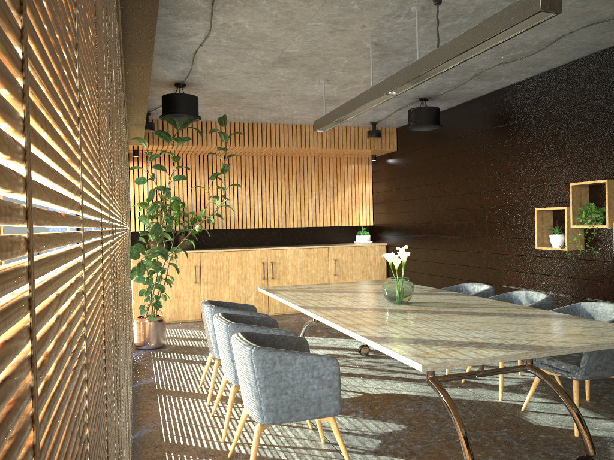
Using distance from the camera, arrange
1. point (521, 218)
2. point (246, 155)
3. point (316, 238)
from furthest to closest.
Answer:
point (316, 238) > point (246, 155) > point (521, 218)

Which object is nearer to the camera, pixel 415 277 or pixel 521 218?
pixel 521 218

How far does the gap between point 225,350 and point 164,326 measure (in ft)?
11.6

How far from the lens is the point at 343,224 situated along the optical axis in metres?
11.1

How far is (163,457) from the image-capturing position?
392 centimetres

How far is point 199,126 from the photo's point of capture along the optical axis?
900cm

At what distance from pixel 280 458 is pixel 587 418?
8.65 ft

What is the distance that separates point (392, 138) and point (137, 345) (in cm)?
589

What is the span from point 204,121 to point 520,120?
197 inches

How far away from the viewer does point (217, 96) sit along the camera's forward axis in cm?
737

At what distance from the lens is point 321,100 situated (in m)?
7.73

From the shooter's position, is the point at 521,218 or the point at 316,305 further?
the point at 521,218

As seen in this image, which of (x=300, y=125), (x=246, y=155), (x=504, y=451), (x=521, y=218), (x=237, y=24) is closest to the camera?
(x=504, y=451)

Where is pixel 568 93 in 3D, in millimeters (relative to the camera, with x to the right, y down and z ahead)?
(3030, -1586, 6157)

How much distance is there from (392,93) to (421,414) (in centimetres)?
290

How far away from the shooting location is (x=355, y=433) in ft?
14.0

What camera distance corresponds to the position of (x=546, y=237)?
641 centimetres

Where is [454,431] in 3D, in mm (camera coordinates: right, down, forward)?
(1187, 1620, 4270)

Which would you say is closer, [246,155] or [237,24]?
[237,24]

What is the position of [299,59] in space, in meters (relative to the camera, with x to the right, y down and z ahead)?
(-0.08, -1.86, 5.80)

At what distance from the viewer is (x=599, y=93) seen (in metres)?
5.75

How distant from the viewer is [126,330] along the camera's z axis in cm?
328

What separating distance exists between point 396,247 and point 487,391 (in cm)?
522
